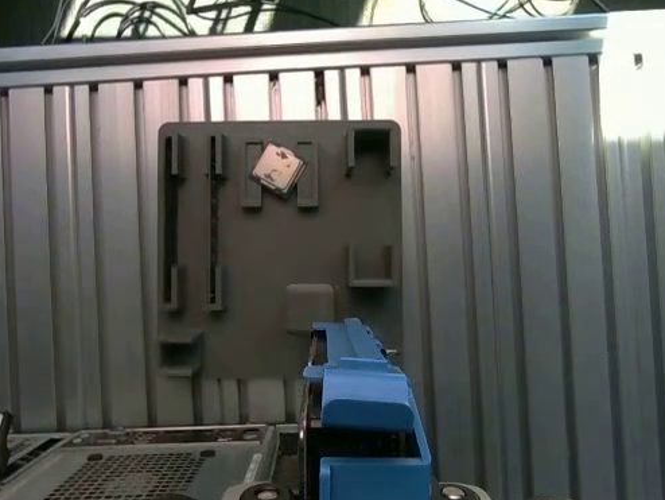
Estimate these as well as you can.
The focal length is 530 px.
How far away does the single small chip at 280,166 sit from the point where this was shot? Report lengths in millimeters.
Approx. 440 millimeters.
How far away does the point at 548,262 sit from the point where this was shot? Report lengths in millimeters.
Approx. 463 millimeters.
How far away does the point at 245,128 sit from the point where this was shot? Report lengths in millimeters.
Approx. 451 millimeters.
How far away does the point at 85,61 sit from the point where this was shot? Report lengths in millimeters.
Approx. 464 millimeters.
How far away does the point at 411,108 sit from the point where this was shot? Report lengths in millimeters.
Approx. 468 millimeters.
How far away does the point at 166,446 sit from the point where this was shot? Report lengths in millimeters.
Approx. 394 millimeters.
